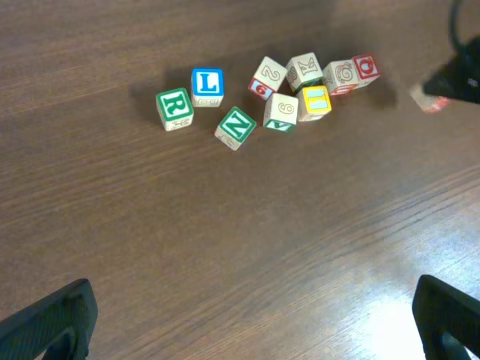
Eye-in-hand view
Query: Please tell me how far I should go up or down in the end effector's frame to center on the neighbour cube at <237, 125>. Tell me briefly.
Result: Go 0.9 in down.
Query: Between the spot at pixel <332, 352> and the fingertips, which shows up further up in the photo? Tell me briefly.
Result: The fingertips are further up in the photo.
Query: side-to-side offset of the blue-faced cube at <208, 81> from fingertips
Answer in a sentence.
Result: Laterally, the blue-faced cube at <208, 81> lies away from the gripper tips by 1.9 in to the left.
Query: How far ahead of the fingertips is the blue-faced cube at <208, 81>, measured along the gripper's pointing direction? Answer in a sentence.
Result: Looking down the gripper's axis, the fingertips are behind the blue-faced cube at <208, 81> by 10.7 in.
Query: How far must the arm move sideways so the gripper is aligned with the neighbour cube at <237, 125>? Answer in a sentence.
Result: The TCP must translate sideways to align with the neighbour cube at <237, 125>, by 0.8 in to the left.
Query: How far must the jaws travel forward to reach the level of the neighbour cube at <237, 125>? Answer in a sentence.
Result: Counting only the direction the gripper points, the neighbour cube at <237, 125> is ahead of the jaw tips by 10.0 in.
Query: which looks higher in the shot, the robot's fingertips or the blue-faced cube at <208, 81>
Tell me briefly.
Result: The blue-faced cube at <208, 81> is higher in the shot.
